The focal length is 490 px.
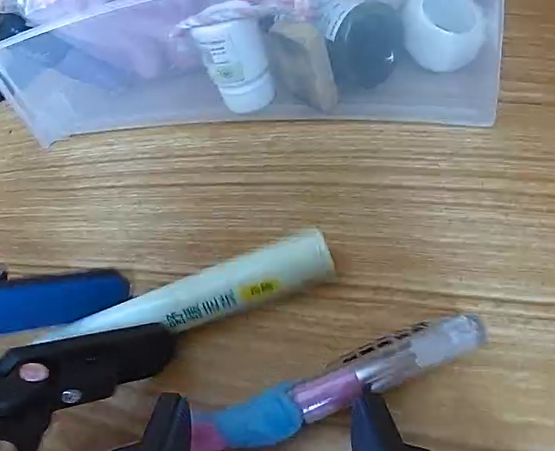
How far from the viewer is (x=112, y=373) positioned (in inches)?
5.00

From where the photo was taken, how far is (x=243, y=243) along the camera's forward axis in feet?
0.58

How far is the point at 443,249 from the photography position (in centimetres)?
15.5

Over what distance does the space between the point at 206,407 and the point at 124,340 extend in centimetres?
3.2

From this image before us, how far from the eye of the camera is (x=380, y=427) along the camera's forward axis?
0.10m

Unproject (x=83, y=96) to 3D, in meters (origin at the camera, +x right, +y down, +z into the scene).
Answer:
(-0.102, -0.070, 0.239)

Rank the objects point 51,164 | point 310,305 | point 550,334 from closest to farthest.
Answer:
point 550,334
point 310,305
point 51,164

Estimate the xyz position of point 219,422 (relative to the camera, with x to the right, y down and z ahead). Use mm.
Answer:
(-15, 52, 121)

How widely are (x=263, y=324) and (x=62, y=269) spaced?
0.10 meters

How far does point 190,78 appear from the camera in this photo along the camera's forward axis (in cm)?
21.5

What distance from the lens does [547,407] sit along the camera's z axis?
111 millimetres

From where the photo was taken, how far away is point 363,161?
0.632 ft

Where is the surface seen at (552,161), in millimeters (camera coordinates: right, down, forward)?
(107, -28, 169)

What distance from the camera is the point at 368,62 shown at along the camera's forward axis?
0.18 metres

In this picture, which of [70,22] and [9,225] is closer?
[70,22]

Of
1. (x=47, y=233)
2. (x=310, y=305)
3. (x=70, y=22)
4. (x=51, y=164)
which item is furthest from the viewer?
(x=51, y=164)

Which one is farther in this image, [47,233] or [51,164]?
[51,164]

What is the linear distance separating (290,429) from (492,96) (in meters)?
0.14

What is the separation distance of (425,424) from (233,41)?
159 millimetres

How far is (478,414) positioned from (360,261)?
0.06 meters

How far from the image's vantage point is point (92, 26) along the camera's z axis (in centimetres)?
19.7

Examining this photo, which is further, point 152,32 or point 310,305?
point 152,32

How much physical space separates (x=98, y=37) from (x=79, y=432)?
0.17 metres
